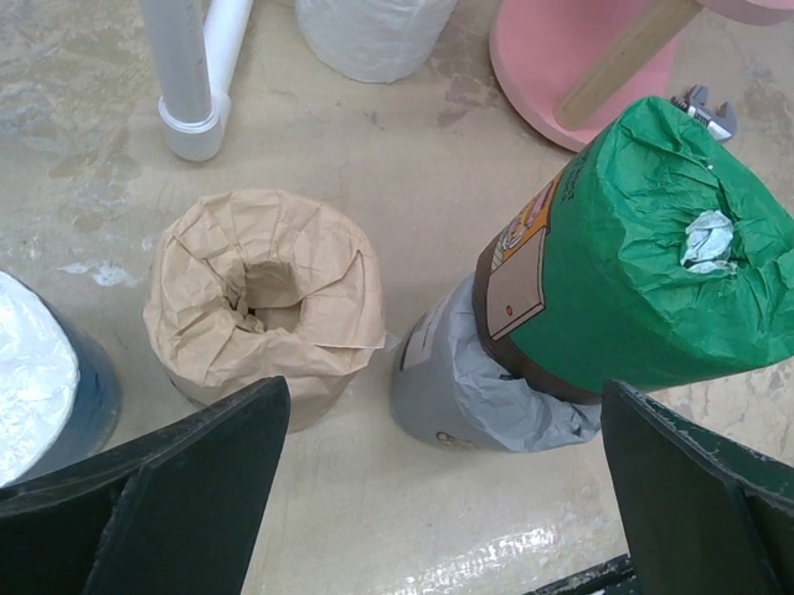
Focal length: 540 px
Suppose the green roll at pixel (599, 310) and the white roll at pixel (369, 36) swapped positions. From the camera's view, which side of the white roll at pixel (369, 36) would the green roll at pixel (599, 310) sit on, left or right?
Left.
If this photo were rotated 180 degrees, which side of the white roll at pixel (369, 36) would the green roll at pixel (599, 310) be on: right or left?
Left.
